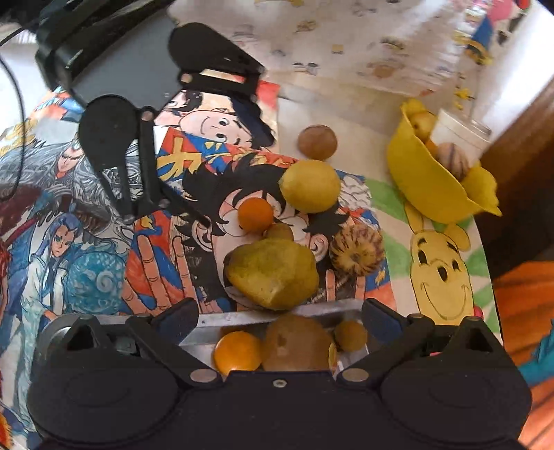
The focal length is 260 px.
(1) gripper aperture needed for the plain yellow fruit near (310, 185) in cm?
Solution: ~5.6 centimetres.
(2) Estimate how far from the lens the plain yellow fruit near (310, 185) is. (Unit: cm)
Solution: ~23.9 centimetres.
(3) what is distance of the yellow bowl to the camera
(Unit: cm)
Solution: ~28.0 centimetres.
